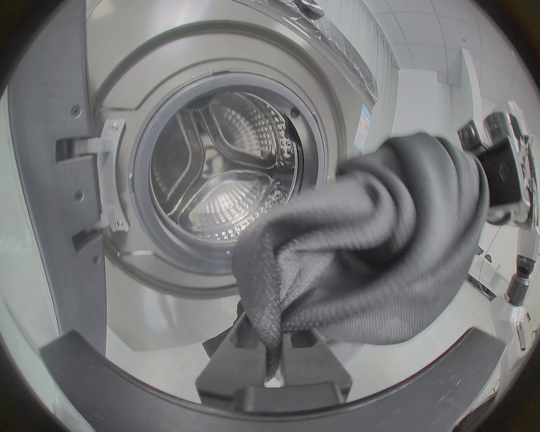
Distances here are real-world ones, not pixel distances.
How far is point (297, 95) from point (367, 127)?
255mm

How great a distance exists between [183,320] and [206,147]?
447 mm

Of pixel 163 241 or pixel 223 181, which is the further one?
pixel 223 181

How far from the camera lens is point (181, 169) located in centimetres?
38.9

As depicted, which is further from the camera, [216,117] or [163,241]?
[216,117]

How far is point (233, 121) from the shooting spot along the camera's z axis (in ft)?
1.357

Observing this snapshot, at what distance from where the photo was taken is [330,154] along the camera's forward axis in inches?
11.18

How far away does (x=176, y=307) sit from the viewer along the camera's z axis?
0.706 feet

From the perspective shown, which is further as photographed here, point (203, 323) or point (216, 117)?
point (216, 117)

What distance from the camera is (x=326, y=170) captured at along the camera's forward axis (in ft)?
0.976

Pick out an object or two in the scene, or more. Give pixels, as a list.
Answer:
- cloth [360,247]

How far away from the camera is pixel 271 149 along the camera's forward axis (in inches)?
21.21

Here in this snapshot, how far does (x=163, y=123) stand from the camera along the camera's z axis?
119 mm

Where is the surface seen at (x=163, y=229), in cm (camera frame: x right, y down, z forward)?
(-14.6, 2.1, 17.5)

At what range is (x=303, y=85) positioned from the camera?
7.37 inches

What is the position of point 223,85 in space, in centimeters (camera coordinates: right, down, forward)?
(-5.4, -15.1, 13.1)

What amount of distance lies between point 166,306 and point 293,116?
15.94 inches

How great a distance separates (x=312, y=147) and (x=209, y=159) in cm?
31.0
